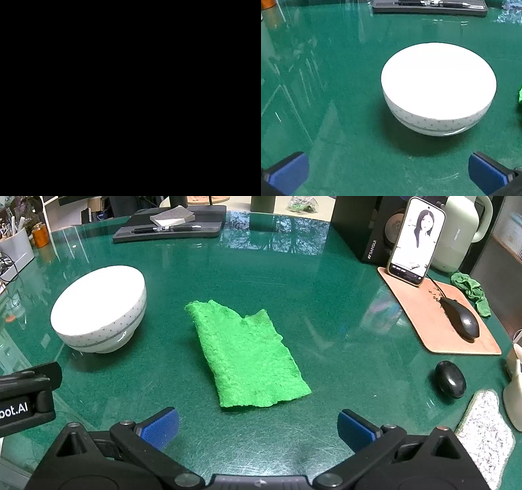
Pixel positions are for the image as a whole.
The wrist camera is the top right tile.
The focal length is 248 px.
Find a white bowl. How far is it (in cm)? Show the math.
Pixel: (438, 87)
Endpoints: (381, 85), (495, 93)
Size in the image = sqrt((495 - 381)^2 + (93 - 85)^2) = 114 px
True size ≈ 10.1 cm
Distance from the camera = focal length * true size / size in the image = 248 * 10.1 / 114 = 22.0 cm
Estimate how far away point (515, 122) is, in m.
0.245
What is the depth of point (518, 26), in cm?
39.2
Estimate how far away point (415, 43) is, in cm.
36.5
